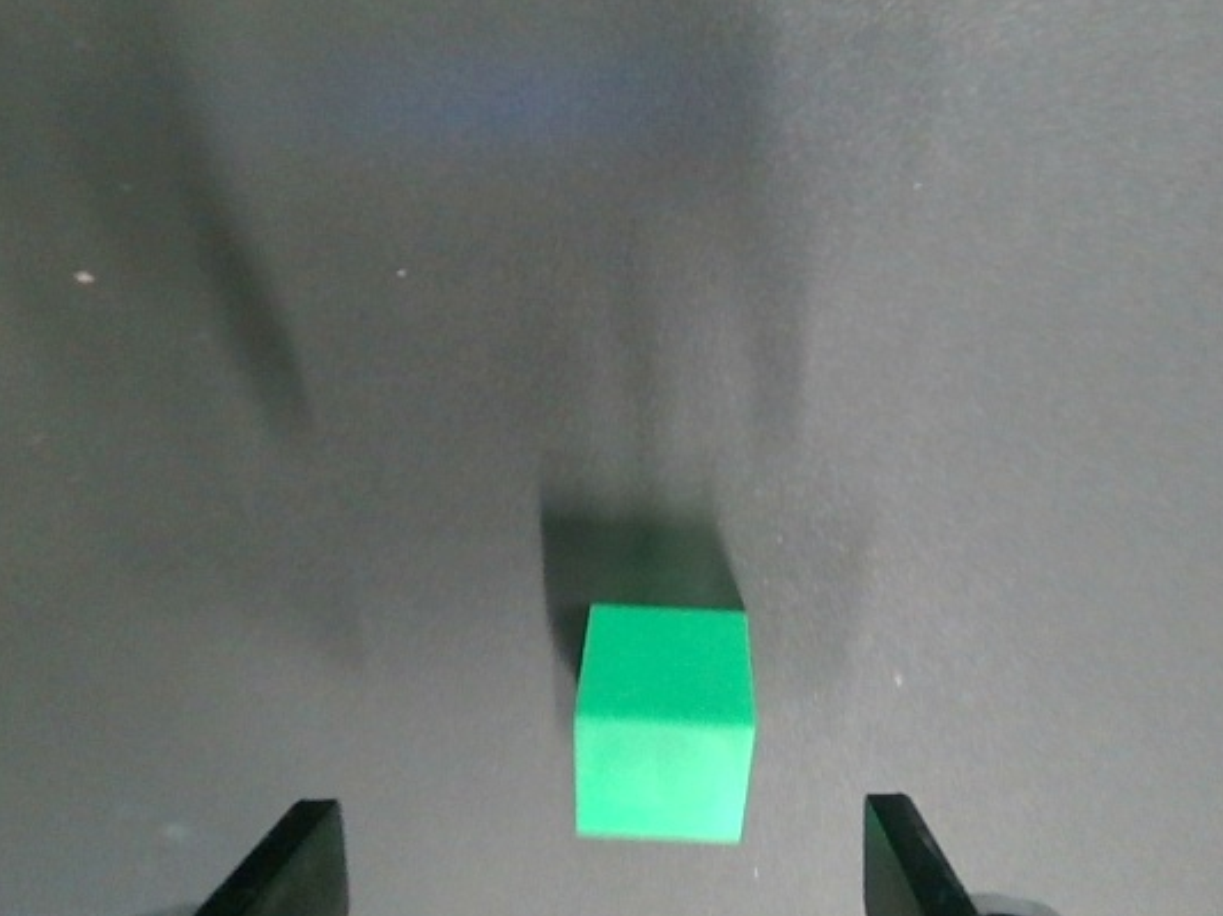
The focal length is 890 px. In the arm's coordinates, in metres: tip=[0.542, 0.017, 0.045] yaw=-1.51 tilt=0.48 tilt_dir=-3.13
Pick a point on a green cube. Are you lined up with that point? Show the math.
Green cube: at (664, 703)
Spot straight below the gripper: (613, 781)
Error right in the image ~ 0.010 m
Error up in the image ~ 0.015 m
Image right, in the arm's axes = (cos(yaw), sin(yaw)) = (cos(-1.51), sin(-1.51)) = (0.061, -0.998)
Image up, in the arm's axes = (-sin(yaw), cos(yaw)) = (0.998, 0.061)
Move = error right * image right + error up * image up = 0.010 * (0.061, -0.998) + 0.015 * (0.998, 0.061) = (0.016, -0.009) m
Goal = tip + move = (0.542, 0.017) + (0.016, -0.009) = (0.558, 0.008) m
Length of the move = sqrt(0.016**2 + (-0.009)**2) = 0.018 m
Lined up (within 0.02 m)? 0.018 < 0.02, so yes
